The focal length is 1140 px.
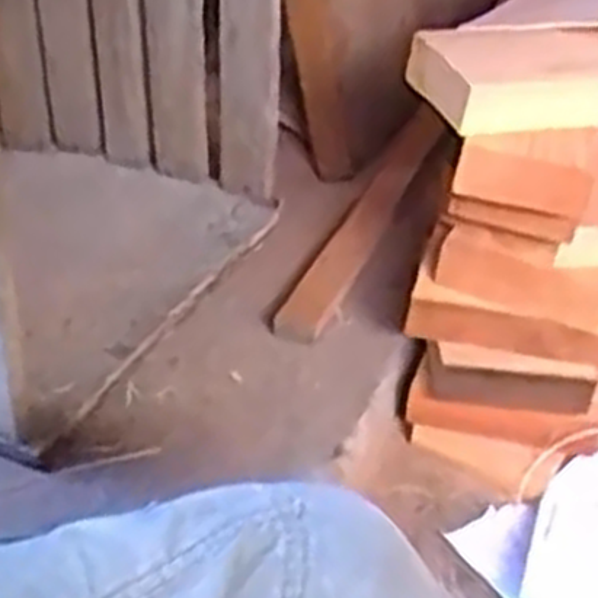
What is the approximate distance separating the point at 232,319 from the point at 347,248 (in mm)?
162

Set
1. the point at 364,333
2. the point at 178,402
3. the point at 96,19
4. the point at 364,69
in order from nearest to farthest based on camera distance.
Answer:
the point at 178,402
the point at 364,333
the point at 96,19
the point at 364,69

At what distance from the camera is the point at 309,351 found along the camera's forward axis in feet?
3.399

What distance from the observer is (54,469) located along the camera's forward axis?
0.885 metres

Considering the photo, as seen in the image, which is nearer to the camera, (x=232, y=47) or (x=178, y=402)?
(x=178, y=402)

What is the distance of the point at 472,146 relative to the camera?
0.887m

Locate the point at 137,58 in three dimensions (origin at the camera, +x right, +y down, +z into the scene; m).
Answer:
(-0.168, -0.250, 1.173)

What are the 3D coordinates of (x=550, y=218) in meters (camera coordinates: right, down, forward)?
(0.190, -0.061, 0.897)

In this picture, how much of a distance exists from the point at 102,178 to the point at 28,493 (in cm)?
47.0

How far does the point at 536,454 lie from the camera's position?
1030 mm

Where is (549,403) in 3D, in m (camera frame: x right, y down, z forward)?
(0.211, 0.089, 1.001)

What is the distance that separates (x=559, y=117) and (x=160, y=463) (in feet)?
1.411

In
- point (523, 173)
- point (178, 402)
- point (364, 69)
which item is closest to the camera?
point (523, 173)

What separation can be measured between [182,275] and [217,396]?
0.149 meters

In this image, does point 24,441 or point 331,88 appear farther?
point 331,88

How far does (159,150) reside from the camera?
121.5 cm

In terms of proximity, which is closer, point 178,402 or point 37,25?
point 178,402

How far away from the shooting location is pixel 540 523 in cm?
100.8

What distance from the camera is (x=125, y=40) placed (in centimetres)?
116.7

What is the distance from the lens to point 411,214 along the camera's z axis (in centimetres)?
124.2

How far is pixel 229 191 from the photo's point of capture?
3.943ft

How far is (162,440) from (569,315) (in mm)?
353

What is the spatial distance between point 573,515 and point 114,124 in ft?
2.016
